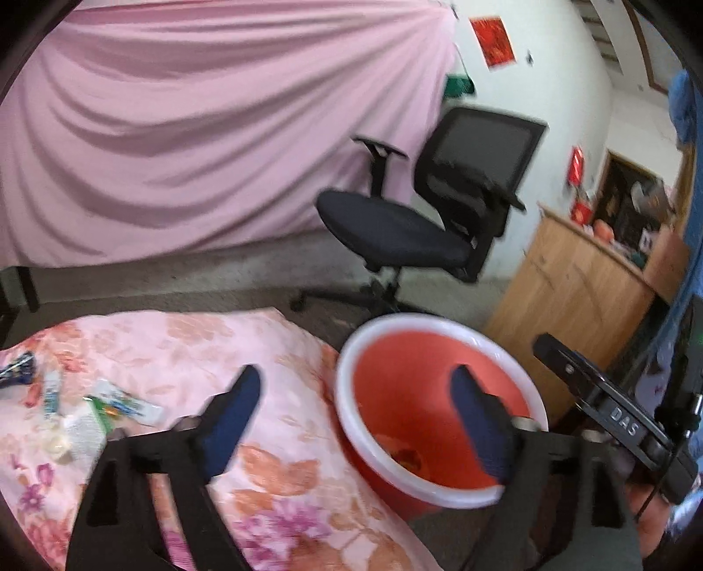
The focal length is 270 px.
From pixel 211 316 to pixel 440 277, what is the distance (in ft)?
5.302

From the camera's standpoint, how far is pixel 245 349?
0.254 meters

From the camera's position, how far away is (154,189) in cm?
64.9

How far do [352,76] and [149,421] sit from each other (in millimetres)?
1085

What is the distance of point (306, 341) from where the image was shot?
33.7 centimetres

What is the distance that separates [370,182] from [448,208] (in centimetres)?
32.6

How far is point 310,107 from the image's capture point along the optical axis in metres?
0.759

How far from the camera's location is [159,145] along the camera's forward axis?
58.4 centimetres

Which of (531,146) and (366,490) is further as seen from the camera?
(531,146)

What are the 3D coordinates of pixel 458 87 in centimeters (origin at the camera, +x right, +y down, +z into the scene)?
(43.2, -86.1, 79.5)

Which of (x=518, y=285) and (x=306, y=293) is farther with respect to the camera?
(x=306, y=293)

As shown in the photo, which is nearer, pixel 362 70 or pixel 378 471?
pixel 378 471

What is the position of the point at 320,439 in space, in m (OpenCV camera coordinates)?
(-0.025, 0.112, 0.190)

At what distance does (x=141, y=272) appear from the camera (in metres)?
0.845

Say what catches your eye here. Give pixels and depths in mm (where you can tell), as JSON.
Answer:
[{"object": "floral cloth", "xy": [281, 475], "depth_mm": 153}, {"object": "blue-and-white packet", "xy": [18, 369]}]

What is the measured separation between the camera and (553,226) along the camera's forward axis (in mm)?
552

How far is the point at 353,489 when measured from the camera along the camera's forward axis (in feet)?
0.530

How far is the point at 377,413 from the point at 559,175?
2.462 metres
